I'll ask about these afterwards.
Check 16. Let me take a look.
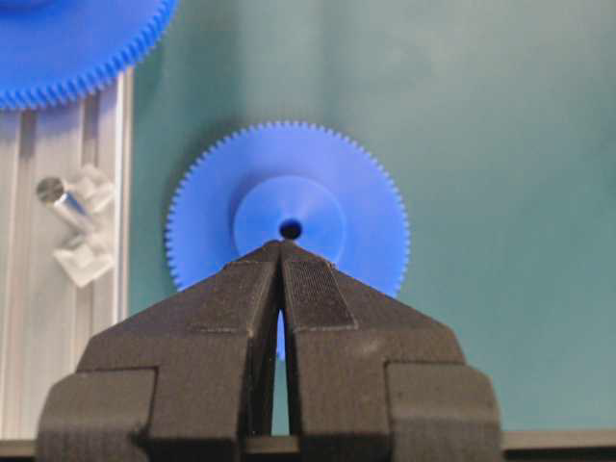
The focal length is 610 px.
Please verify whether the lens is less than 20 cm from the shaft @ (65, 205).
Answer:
no
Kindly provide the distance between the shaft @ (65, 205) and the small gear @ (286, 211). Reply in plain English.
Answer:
Close to 10.6 cm.
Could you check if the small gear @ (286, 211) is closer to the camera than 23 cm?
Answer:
no
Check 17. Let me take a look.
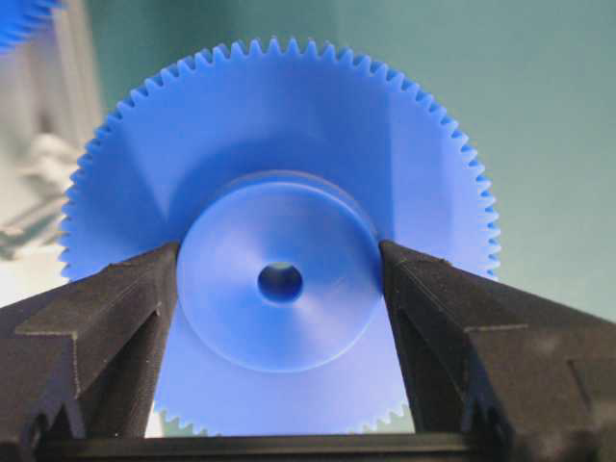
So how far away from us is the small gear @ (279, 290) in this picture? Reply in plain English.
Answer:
16.8 cm or so.
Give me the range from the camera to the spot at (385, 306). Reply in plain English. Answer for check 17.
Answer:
Looks like 16.9 cm.
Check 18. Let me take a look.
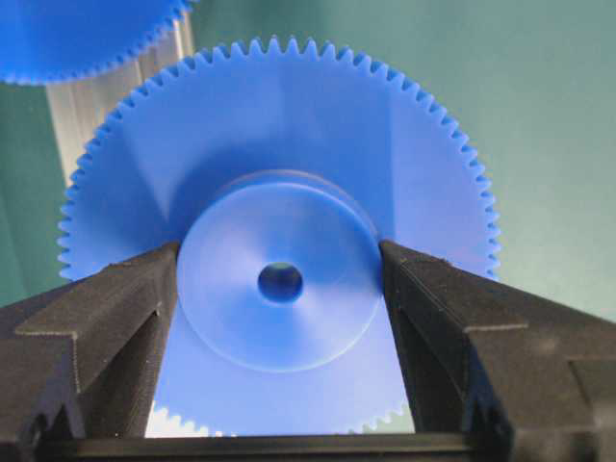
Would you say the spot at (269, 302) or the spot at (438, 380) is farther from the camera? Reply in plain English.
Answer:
My answer is the spot at (269, 302).
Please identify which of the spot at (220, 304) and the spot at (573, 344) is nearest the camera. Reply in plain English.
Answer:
It's the spot at (573, 344).
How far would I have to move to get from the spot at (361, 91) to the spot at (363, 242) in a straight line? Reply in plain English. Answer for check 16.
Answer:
Around 9.4 cm.
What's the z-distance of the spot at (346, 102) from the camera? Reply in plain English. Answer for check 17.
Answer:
Looks like 16.3 cm.
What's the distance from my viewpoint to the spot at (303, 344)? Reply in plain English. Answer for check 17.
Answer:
It's roughly 16.6 cm from the lens.
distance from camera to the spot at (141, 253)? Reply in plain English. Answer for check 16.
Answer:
Around 31.8 cm.
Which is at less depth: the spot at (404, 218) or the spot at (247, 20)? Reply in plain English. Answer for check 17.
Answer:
The spot at (404, 218) is closest.
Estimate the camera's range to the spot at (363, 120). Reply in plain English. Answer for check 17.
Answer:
It's roughly 16.5 cm from the lens.
